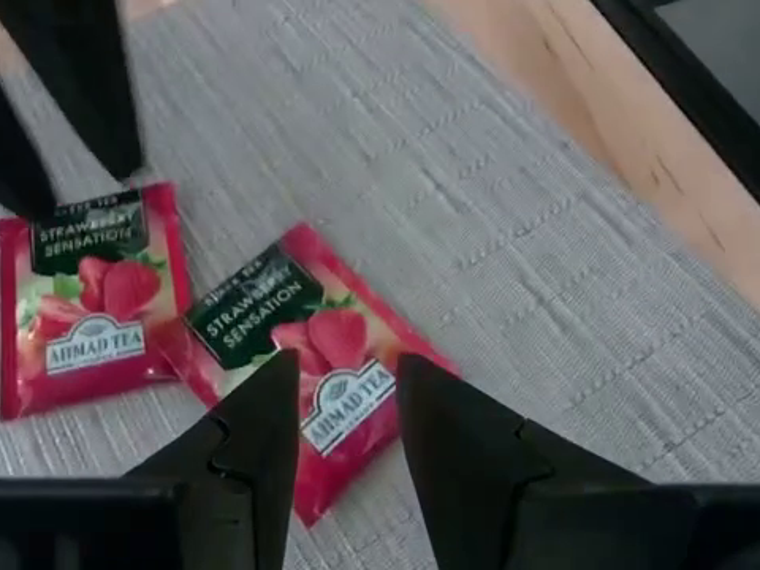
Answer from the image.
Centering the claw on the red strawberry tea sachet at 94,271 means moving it 9 centimeters left and 0 centimeters up.
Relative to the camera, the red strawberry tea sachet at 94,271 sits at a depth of 18 centimeters.
